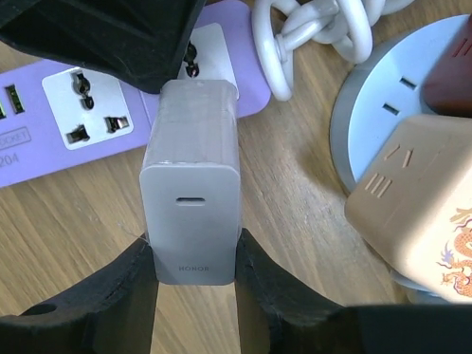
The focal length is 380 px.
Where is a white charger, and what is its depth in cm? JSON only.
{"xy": [190, 172], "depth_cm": 10.6}
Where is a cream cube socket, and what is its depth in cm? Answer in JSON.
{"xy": [430, 204], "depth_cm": 11.7}
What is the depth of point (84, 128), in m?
0.172
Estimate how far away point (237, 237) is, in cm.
12.2
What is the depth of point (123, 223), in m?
0.216
